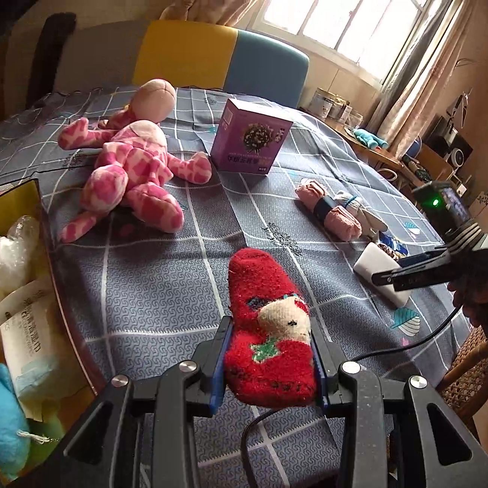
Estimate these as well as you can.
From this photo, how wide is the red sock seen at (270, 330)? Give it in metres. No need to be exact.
0.03 m or so.
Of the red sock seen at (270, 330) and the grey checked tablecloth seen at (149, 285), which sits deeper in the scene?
That would be the grey checked tablecloth.
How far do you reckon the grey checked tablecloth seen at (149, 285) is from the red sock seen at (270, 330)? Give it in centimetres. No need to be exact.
Approximately 14 cm.
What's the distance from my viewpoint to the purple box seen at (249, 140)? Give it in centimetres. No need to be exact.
Close to 33 cm.
